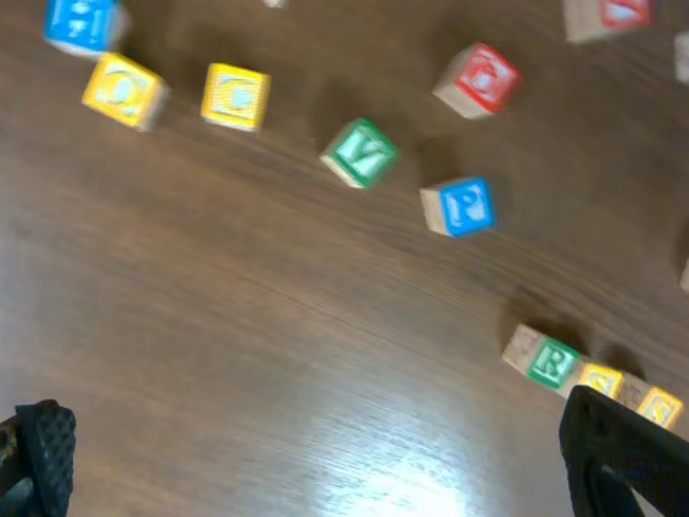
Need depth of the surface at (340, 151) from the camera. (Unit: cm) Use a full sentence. In this image, the depth of the surface at (340, 151) is roughly 27.6 cm.
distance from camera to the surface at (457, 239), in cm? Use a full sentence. The estimated depth of the surface at (457, 239) from the camera is 33.3 cm.
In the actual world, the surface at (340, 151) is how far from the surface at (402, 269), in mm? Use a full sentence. Measured in 3D, the distance from the surface at (340, 151) to the surface at (402, 269) is 97 mm.
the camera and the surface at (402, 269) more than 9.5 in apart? Yes.
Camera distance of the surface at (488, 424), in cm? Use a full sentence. The z-distance from the camera to the surface at (488, 424) is 36.4 cm.
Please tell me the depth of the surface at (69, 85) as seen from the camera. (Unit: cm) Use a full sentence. The distance between the lens and the surface at (69, 85) is 26.3 cm.
